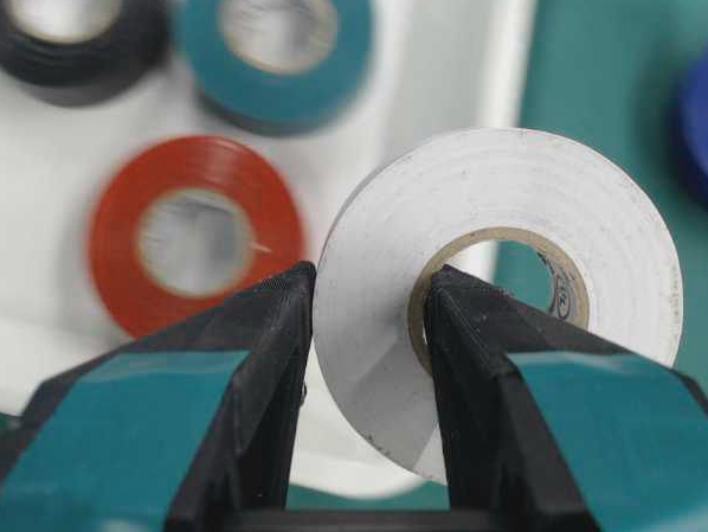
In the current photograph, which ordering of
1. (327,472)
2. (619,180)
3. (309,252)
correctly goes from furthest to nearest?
1. (309,252)
2. (327,472)
3. (619,180)

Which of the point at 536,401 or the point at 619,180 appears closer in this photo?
the point at 536,401

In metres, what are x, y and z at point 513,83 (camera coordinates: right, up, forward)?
(0.049, 0.056, 0.232)

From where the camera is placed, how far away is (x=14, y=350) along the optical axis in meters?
0.252

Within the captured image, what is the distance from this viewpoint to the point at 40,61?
0.256 m

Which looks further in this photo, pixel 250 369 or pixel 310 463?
pixel 310 463

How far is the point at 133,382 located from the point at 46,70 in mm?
203

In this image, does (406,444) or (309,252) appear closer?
(406,444)

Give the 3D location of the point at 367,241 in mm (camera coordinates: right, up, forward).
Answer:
(2, 4, 135)

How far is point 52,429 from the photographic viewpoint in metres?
0.077

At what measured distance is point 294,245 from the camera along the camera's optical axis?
243 millimetres

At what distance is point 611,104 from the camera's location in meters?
0.275

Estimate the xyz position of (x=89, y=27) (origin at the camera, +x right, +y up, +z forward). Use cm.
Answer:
(-9.3, 8.4, 26.2)

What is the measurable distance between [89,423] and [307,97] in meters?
0.189

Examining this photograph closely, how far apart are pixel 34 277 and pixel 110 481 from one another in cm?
20.6

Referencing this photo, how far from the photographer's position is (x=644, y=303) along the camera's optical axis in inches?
5.34

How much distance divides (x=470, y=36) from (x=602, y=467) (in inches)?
8.08

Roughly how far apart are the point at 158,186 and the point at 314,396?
0.086 metres

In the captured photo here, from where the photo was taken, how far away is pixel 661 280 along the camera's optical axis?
135 mm

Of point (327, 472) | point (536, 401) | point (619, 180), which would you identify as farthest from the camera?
point (327, 472)

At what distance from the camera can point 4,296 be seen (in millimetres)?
254

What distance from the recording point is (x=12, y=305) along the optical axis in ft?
0.837

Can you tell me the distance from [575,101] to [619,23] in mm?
37
